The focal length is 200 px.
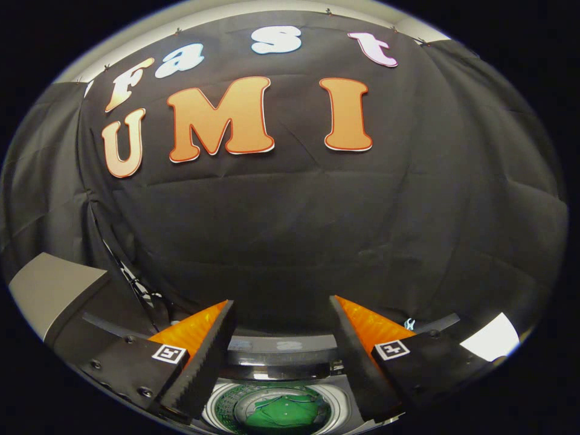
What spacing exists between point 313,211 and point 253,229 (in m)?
0.232

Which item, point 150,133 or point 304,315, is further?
point 304,315

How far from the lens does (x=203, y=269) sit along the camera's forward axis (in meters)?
0.794

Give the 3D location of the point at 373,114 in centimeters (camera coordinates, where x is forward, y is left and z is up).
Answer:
(54.0, -29.6, 41.3)

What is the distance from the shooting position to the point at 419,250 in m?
0.705

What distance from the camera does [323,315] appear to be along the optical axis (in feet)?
2.865

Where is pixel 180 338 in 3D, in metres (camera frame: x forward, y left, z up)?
(0.077, 0.063, -0.080)

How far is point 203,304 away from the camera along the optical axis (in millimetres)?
909

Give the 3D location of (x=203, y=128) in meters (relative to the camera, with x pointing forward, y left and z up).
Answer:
(0.557, 0.296, 0.357)

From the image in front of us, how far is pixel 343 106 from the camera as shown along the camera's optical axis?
536mm

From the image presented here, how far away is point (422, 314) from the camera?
2.736ft

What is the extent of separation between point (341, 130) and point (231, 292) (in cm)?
90.5

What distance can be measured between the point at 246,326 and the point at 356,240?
844 millimetres

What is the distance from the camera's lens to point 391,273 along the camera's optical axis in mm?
768

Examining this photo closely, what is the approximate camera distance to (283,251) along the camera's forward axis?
73.3cm

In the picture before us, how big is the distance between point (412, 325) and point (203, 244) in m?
1.336

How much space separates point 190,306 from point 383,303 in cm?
113.8

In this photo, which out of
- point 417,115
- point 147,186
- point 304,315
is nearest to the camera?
point 417,115

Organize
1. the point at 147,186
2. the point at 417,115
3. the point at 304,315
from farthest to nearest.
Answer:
the point at 304,315, the point at 147,186, the point at 417,115

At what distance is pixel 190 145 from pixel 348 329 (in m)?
0.718

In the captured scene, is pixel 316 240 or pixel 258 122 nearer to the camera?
pixel 258 122

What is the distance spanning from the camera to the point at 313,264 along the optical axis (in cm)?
75.4

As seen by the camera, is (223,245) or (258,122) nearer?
(258,122)
